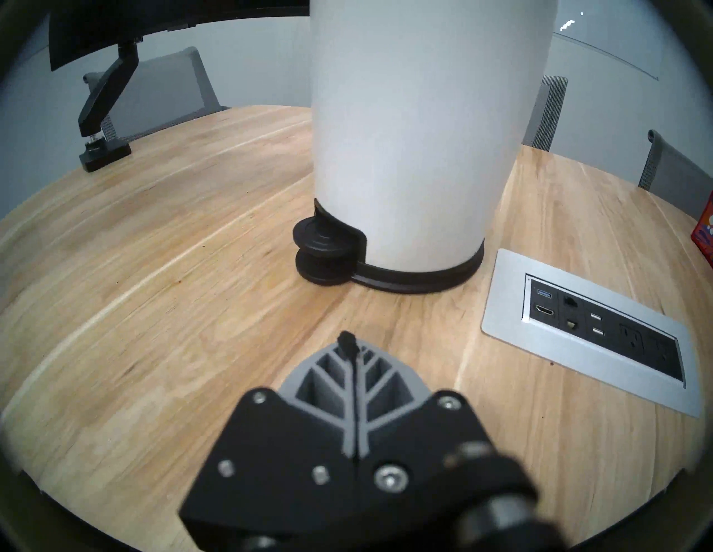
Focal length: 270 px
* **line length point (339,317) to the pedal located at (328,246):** 0.055 m
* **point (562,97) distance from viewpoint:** 0.573 m
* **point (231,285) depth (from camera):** 0.225 m
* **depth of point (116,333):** 0.183 m
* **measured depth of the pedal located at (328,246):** 0.208 m
